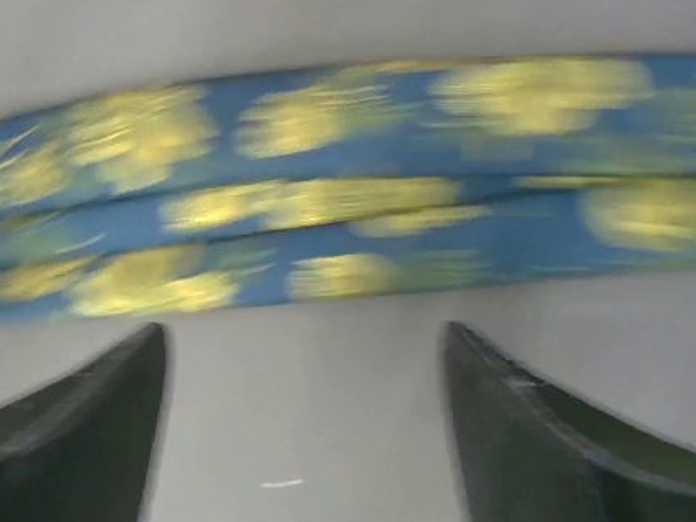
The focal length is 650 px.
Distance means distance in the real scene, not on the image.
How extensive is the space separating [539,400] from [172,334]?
0.162m

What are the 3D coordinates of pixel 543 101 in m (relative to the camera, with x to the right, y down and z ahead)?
(0.055, -0.045, 0.184)

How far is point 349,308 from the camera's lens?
0.216 meters

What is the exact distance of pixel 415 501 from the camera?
0.718 feet

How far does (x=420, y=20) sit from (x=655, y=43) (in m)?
0.068

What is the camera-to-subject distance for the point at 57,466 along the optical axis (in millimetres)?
82

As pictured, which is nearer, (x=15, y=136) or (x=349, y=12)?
(x=349, y=12)

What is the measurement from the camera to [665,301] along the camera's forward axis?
19.3 cm

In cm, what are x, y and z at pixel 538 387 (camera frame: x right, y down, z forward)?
(3.0, 2.0, 10.5)

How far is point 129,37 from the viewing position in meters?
0.223

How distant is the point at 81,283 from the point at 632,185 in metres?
0.184

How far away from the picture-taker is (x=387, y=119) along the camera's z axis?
0.641ft

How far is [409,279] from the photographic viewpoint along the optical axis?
8.03 inches

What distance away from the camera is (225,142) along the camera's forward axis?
0.207 meters

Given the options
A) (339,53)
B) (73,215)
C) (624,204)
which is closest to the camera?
(624,204)

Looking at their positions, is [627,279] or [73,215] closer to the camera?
[627,279]

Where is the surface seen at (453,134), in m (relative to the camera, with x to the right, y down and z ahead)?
(0.031, -0.037, 0.191)

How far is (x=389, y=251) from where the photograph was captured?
0.203 m

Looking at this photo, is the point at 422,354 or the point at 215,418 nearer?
the point at 422,354

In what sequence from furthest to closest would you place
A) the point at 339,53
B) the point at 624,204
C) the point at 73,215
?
the point at 73,215 > the point at 339,53 > the point at 624,204

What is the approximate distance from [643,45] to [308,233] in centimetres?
11.3

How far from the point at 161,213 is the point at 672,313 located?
0.538ft
